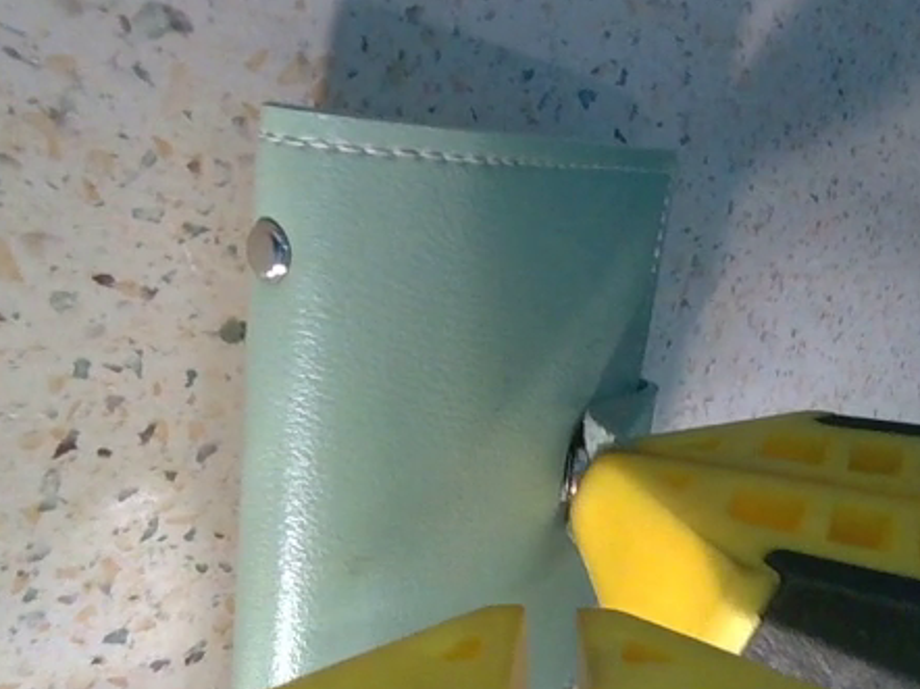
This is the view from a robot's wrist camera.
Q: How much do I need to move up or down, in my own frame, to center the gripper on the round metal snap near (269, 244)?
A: Up: 43 mm.
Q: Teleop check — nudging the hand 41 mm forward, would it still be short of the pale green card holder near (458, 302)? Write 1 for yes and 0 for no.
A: 0
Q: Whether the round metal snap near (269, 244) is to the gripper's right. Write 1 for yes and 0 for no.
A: 0
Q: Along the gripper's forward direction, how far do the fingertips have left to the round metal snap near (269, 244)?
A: 17 mm.
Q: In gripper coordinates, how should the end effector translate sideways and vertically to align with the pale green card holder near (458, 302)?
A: Left: 12 mm, up: 30 mm.
